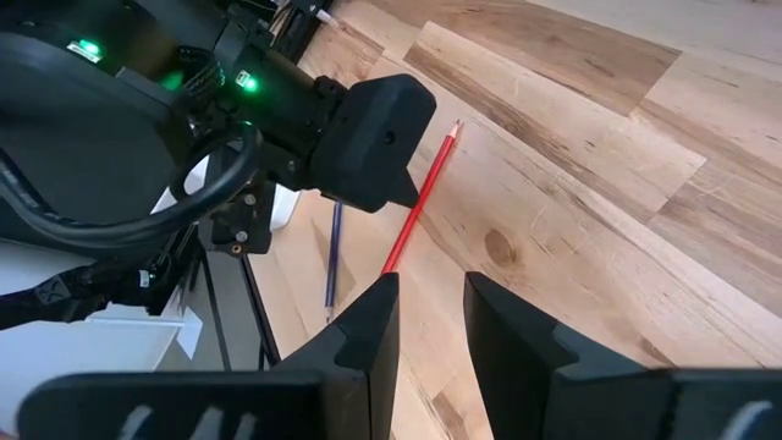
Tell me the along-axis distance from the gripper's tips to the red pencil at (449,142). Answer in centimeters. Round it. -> Approx. 23 centimeters
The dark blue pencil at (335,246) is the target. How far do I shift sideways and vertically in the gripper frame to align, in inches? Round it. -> Left by 3 inches and down by 4 inches
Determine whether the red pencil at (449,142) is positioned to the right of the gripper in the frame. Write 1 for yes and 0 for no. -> 1
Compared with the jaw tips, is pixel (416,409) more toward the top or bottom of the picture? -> Bottom
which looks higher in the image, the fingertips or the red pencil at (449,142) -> The red pencil at (449,142)
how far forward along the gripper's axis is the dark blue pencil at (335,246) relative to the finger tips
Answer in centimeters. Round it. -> Approx. 27 centimeters
